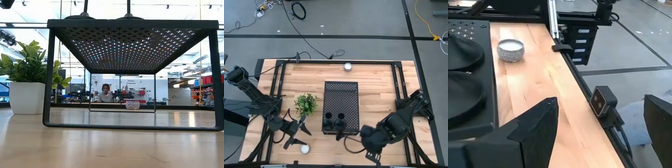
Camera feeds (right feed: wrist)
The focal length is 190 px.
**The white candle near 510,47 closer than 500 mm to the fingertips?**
yes

